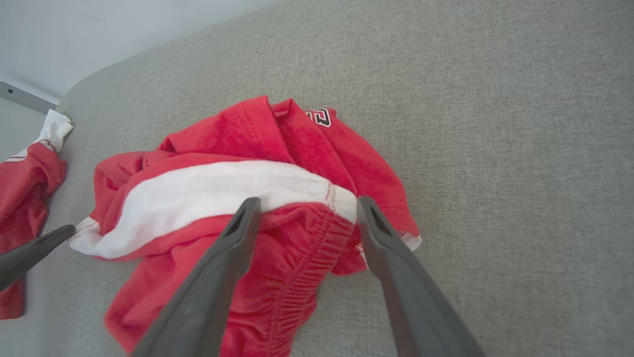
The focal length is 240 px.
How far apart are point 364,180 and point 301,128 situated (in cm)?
4.4

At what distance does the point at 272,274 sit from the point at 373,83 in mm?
145

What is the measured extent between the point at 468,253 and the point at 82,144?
441mm

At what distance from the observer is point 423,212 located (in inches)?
5.47

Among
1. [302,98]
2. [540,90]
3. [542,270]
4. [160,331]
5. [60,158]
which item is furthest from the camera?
[60,158]

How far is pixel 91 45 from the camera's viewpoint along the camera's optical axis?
1.813 feet

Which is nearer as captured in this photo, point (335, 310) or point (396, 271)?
point (396, 271)

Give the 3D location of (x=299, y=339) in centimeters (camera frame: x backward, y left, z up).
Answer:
(-14.5, 1.0, -9.8)

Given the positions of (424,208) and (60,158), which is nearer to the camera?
(424,208)

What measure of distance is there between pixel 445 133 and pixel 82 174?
38.9 centimetres

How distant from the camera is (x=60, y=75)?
67.6 centimetres

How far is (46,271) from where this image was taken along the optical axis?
26.7cm

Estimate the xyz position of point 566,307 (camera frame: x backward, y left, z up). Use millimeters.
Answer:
(-107, -118, -62)

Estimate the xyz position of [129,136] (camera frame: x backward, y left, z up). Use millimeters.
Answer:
(-271, 212, 46)

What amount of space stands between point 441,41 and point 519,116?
0.246 ft

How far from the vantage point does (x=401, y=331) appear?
63mm

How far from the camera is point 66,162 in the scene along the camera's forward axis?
314mm

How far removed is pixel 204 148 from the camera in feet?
0.426

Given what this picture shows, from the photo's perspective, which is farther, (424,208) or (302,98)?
(302,98)

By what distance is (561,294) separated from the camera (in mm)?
109

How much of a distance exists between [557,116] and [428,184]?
0.262ft

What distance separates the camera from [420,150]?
149 millimetres

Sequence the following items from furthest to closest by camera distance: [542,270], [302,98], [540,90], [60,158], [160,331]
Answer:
1. [60,158]
2. [302,98]
3. [540,90]
4. [542,270]
5. [160,331]
